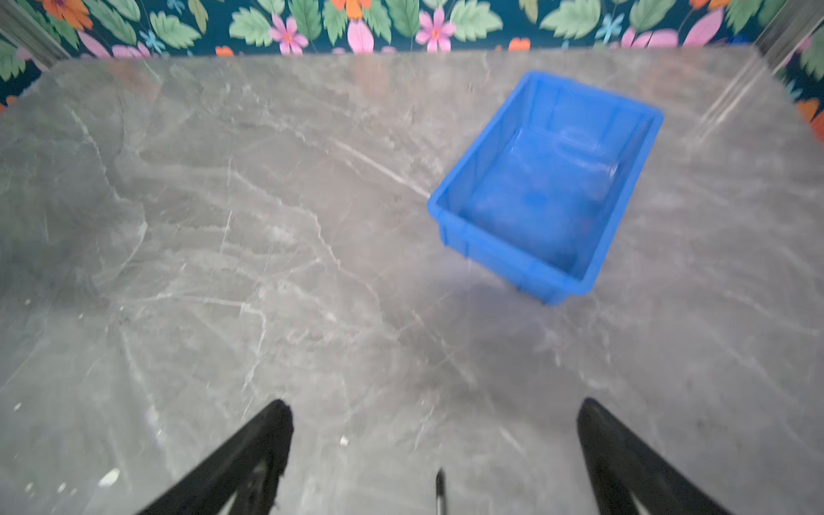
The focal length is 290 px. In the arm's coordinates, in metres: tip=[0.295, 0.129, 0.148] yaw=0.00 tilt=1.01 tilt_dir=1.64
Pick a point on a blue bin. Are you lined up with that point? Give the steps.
Blue bin: at (528, 204)
Where the gripper would land, going straight down: (444, 424)
Gap right in the picture ≈ 0.092 m
Gap up in the picture ≈ 0.180 m
Picture right, in the arm's axes = (cos(yaw), sin(yaw)) = (cos(0.00), sin(0.00)) = (1.000, 0.000)
Picture up, in the arm's axes = (-sin(yaw), cos(yaw)) = (0.000, 1.000)
Move = gap right · picture right + gap up · picture up = 0.092 · (1.000, 0.000) + 0.180 · (0.000, 1.000) = (0.092, 0.180) m
Target = tip + move = (0.295, 0.129) + (0.092, 0.180) = (0.387, 0.309) m
Length of the move = √(0.092² + 0.180²) = 0.202 m
Lined up (within 0.02 m)? 0.202 ≥ 0.02, so no
